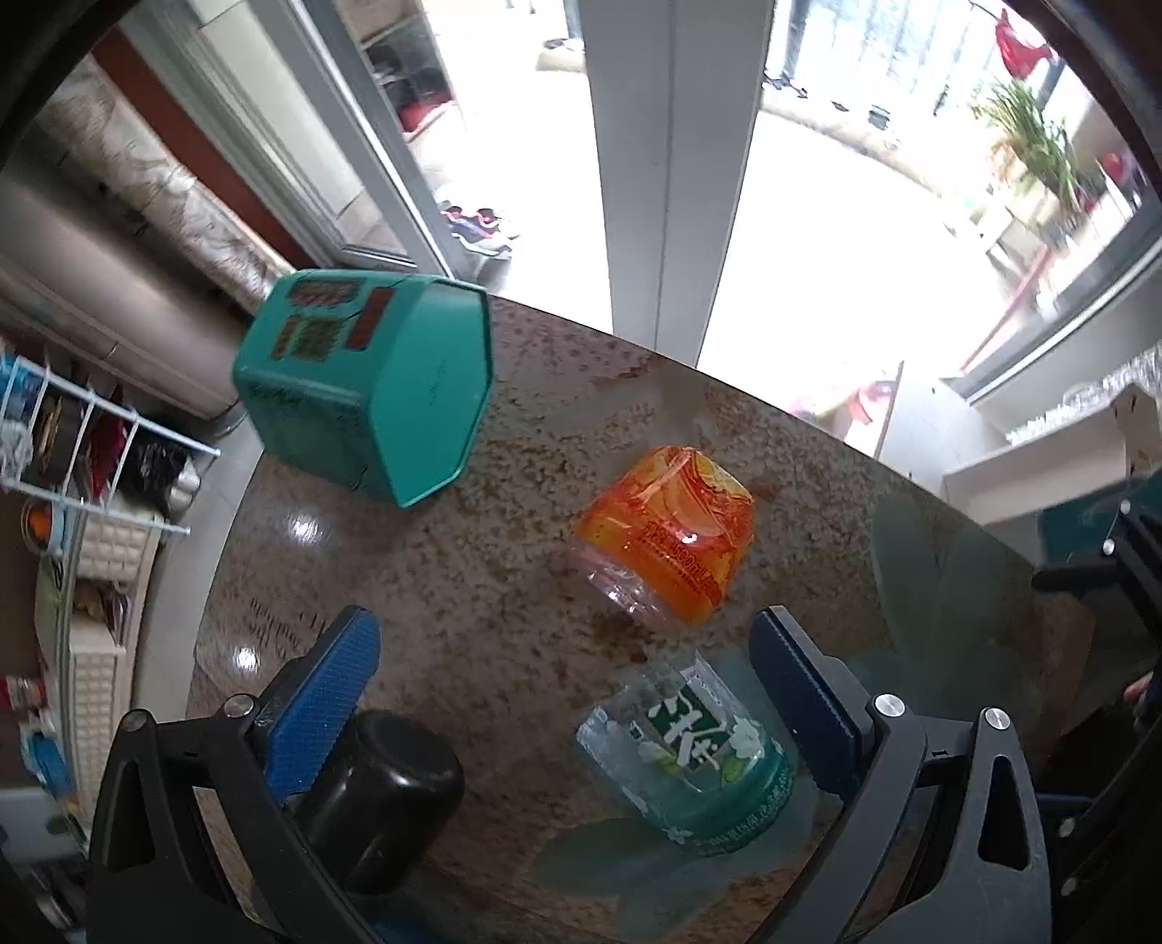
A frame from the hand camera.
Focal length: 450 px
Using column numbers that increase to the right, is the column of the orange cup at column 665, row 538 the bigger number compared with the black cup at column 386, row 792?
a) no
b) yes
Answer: b) yes
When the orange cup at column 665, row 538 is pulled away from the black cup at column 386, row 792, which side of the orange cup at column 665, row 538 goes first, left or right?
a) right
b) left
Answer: a) right
